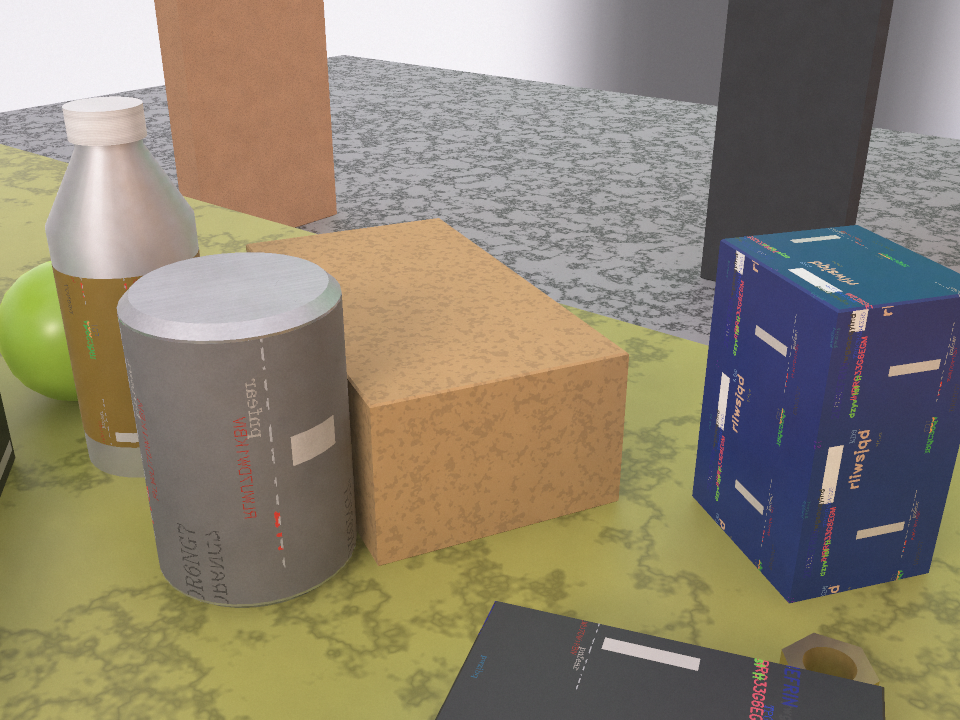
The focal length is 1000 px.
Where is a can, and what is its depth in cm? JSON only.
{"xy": [242, 424], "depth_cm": 31.9}
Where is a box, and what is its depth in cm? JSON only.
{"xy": [830, 407], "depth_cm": 32.3}
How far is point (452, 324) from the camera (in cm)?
41.0
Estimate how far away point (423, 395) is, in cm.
35.4
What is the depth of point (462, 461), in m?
0.372
